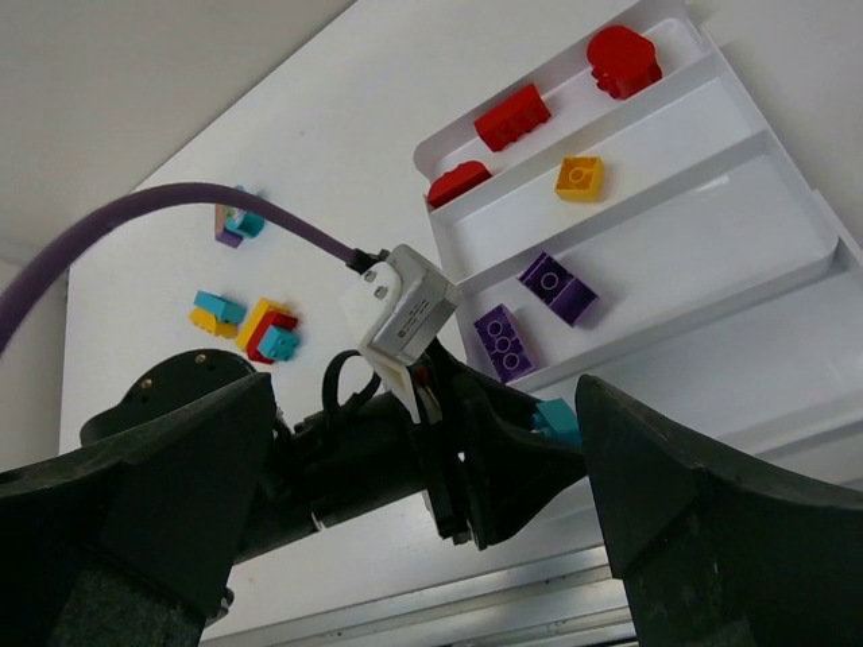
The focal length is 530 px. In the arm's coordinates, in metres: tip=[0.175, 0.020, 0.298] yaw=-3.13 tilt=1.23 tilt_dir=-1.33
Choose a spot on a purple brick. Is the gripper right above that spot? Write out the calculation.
Purple brick: pixel (546, 276)
Spot straight below the gripper: (648, 443)
Gap right in the image ≈ -0.054 m
Gap up in the image ≈ 0.124 m
Image right, in the arm's axes = (cos(yaw), sin(yaw)) = (cos(-3.13), sin(-3.13)) = (-1.000, -0.012)
Image up, in the arm's axes = (-sin(yaw), cos(yaw)) = (0.012, -1.000)
Move = gap right · image right + gap up · image up = -0.054 · (-1.000, -0.012) + 0.124 · (0.012, -1.000) = (0.055, -0.123) m
Goal = tip + move = (0.175, 0.020) + (0.055, -0.123) = (0.230, -0.103) m
Length of the move = √(0.055² + (-0.123)²) = 0.135 m
Lined up (within 0.02 m)? 0.135 ≥ 0.02, so no
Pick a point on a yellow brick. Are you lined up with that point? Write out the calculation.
Yellow brick: pixel (580, 181)
Spot straight below the gripper: (648, 443)
Gap right in the image ≈ -0.028 m
Gap up in the image ≈ 0.208 m
Image right, in the arm's axes = (cos(yaw), sin(yaw)) = (cos(-3.13), sin(-3.13)) = (-1.000, -0.012)
Image up, in the arm's axes = (-sin(yaw), cos(yaw)) = (0.012, -1.000)
Move = gap right · image right + gap up · image up = -0.028 · (-1.000, -0.012) + 0.208 · (0.012, -1.000) = (0.030, -0.208) m
Goal = tip + move = (0.175, 0.020) + (0.030, -0.208) = (0.205, -0.188) m
Length of the move = √(0.030² + (-0.208)²) = 0.210 m
Lined up (within 0.02 m)? 0.210 ≥ 0.02, so no
